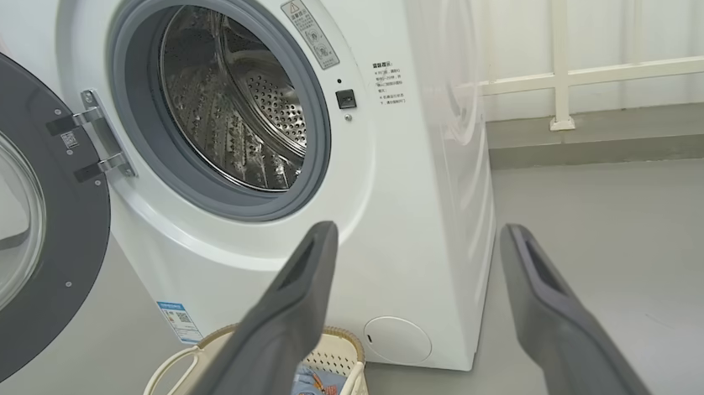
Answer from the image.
point column 508, row 75 z distance from camera: 110.5 centimeters
point column 110, row 328 vs point column 385, row 231 nearer camera: point column 385, row 231
point column 595, row 176/point column 422, row 42 farther from lens: point column 595, row 176
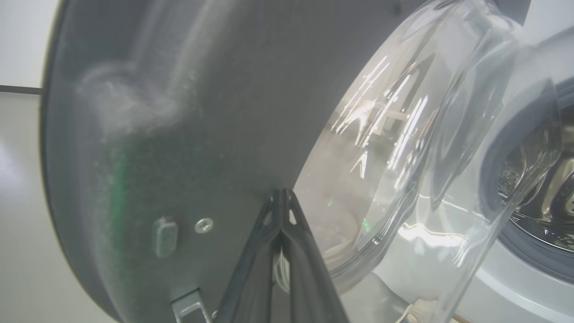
point column 506, row 293 z distance from camera: 35.9 centimeters
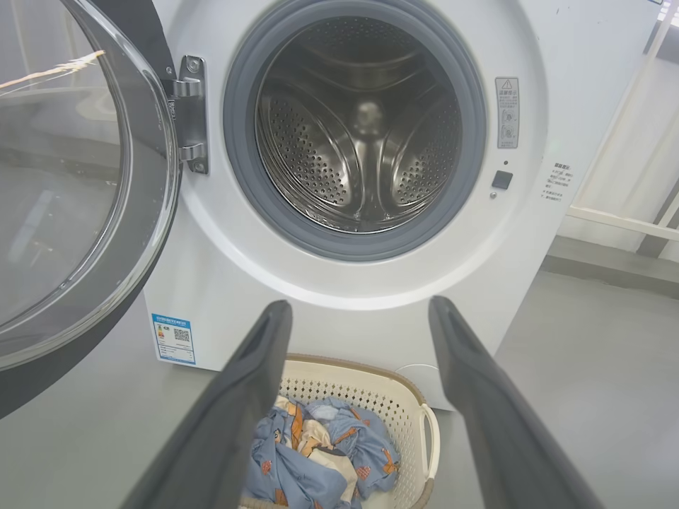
point column 651, row 70 z distance from camera: 92.8 centimeters
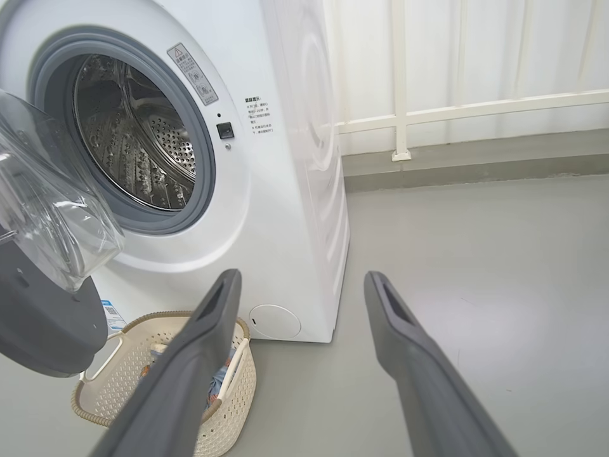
point column 507, row 315 z distance from camera: 60.1 centimeters
